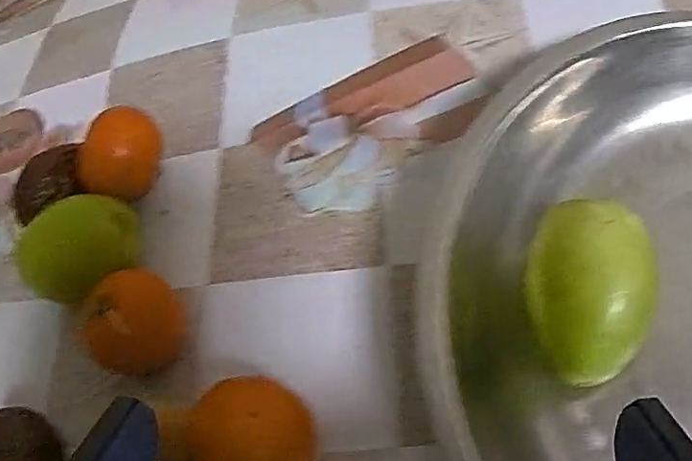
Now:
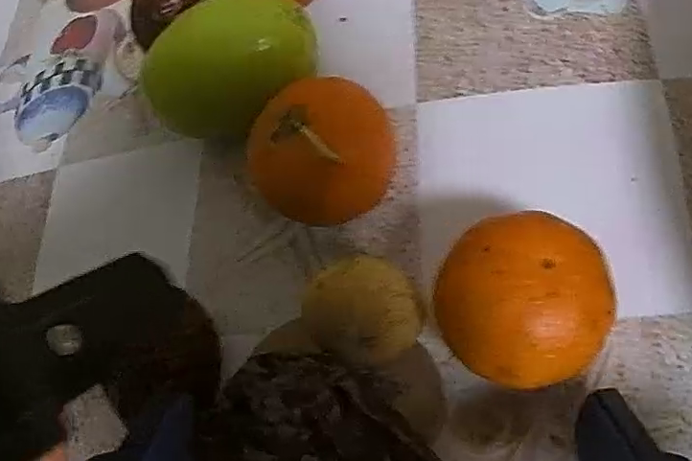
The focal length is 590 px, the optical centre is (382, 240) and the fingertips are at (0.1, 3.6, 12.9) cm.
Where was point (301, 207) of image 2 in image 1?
[113, 363]
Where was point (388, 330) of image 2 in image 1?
[169, 452]
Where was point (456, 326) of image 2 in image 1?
[202, 454]
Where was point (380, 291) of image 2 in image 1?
[163, 425]
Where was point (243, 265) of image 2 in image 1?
[84, 398]
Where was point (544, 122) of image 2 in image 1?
[294, 302]
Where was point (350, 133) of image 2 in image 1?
[144, 314]
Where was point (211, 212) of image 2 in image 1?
[65, 357]
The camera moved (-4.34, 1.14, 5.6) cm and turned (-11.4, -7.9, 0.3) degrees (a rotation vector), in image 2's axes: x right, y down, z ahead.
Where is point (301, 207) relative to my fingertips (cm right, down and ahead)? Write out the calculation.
Match in image 1: (113, 363)
Lens distortion: too large to triangulate
Estimated depth ~ 13.2 cm
Right of the camera = (x - centre x) * depth / focal length = (301 - 382) * 13.2 / 590 = -1.8 cm
Down from the camera = (y - centre y) * depth / focal length = (207 - 240) * 13.2 / 590 = -0.7 cm
From the fingertips = (right, down, depth) - fingertips = (-1.8, -0.7, 13.2) - (0.1, 3.6, 12.9) = (-1.9, -4.3, 0.3) cm
Between the fingers? no
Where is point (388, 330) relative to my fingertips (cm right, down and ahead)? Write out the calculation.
Match in image 1: (169, 452)
Lens distortion: too large to triangulate
Estimated depth ~ 12.3 cm
Right of the camera = (x - centre x) * depth / focal length = (388 - 382) * 12.3 / 590 = 0.1 cm
Down from the camera = (y - centre y) * depth / focal length = (330 - 240) * 12.3 / 590 = 1.9 cm
From the fingertips = (right, down, depth) - fingertips = (0.1, 1.9, 12.3) - (0.1, 3.6, 12.9) = (0.0, -1.7, -0.6) cm
Between the fingers? no
